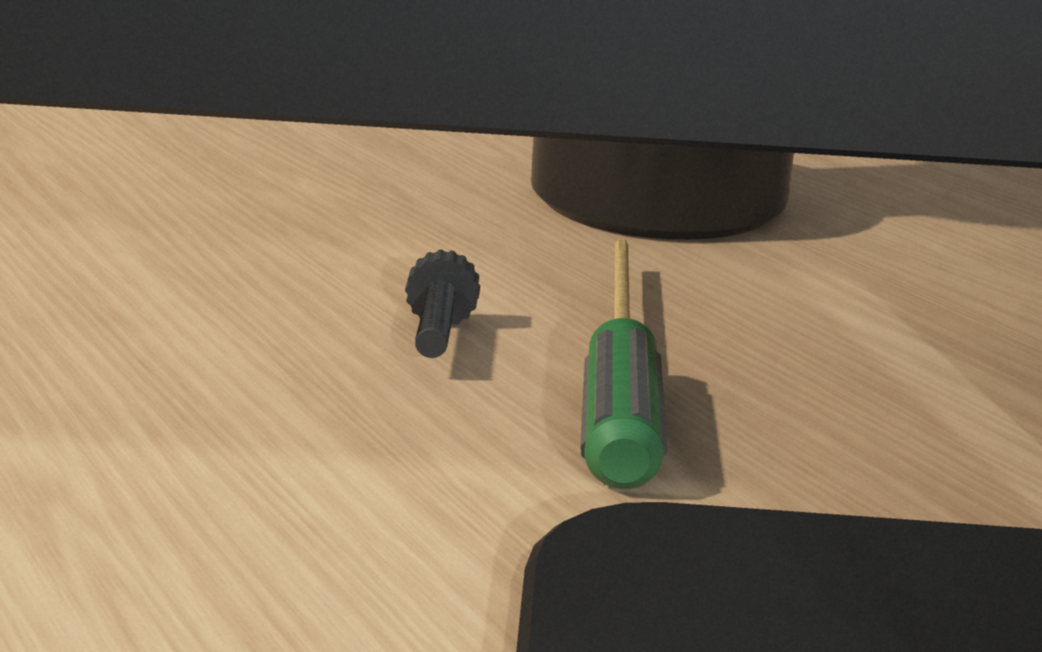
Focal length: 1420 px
Distance (the screwdriver seen at <623, 394>, the bolt seen at <440, 297>) (centimetres): 7.1
depth reading for the spot at <923, 480> (centimetres): 30.8
the screwdriver seen at <623, 394>/the spot at <742, 199> closer to camera: screwdriver seen at <623, 394>
the bolt seen at <440, 297> distance to camera (centimetres): 35.5
farther object (the spot at <70, 112> | the spot at <187, 90>): spot at <70, 112>
the spot at <721, 160> camera distance (centimetres): 43.0
the spot at <748, 605> camera distance (centimetres): 24.4
the spot at <916, 544> observed depth (centimetres): 26.5
